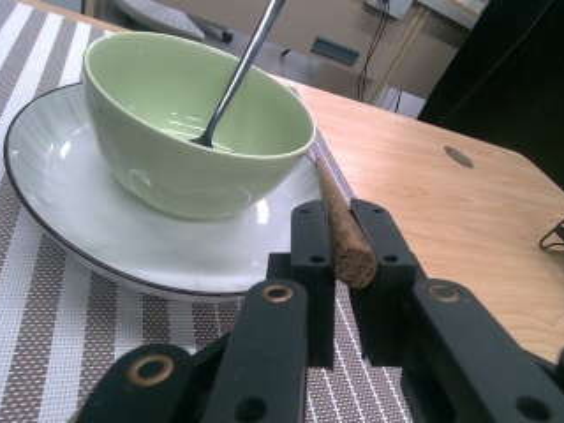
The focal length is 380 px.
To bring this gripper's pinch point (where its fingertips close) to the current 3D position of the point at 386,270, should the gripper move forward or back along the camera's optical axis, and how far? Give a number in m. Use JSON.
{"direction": "back", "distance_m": 0.037}

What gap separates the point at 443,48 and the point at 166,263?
1839 millimetres

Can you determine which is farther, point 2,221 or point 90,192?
point 90,192

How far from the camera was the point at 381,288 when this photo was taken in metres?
0.077

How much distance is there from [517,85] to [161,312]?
1.680 metres

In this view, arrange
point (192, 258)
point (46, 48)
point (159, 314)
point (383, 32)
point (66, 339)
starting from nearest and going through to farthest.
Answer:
point (66, 339) < point (159, 314) < point (192, 258) < point (46, 48) < point (383, 32)

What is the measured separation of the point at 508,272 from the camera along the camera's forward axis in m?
0.344

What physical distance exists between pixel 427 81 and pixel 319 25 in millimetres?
624

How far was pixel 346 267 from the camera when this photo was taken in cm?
7.8

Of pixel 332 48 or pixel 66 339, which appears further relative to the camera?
pixel 332 48

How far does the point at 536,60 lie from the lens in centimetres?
137.7

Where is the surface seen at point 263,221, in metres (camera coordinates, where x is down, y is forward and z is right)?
(0.006, 0.245, -0.011)

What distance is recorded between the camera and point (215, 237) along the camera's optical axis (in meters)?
0.220

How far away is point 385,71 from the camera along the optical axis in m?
1.694

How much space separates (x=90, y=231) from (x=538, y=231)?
47.5cm

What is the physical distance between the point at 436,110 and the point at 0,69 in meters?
1.572

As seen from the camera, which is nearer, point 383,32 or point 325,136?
point 325,136

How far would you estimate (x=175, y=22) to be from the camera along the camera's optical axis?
184.7 centimetres

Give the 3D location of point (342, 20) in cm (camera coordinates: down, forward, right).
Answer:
(-75.6, 149.6, 24.1)

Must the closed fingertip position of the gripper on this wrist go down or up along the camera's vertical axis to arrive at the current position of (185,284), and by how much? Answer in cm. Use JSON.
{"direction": "down", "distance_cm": 2.7}

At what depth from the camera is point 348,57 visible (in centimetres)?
161.3

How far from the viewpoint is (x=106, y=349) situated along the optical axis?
160mm

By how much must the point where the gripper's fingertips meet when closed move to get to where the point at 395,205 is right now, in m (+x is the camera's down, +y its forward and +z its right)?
(-0.013, 0.239, 0.091)

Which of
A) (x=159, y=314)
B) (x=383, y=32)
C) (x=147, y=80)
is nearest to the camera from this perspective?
(x=159, y=314)

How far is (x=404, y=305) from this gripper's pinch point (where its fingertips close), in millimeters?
40

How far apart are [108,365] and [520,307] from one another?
30.9 centimetres

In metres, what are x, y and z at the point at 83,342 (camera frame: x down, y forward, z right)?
(0.054, 0.159, -0.081)
